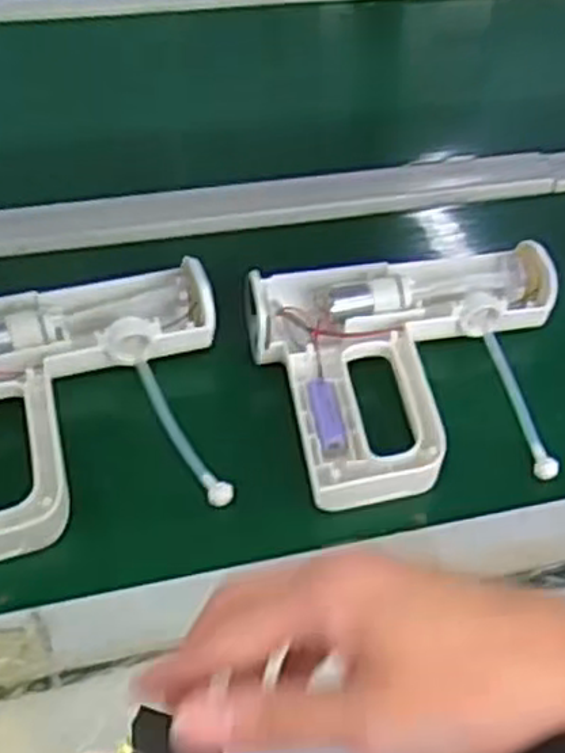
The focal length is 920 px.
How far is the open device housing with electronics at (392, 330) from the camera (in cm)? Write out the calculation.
Edge pixels: (247, 293), (558, 293)
Physical size ≈ 20.7 cm
Size in pixels = 558 - 247 = 311 px
Distance = focal length · physical size / size in pixels = 920 · 20.7 / 311 = 61.2 cm
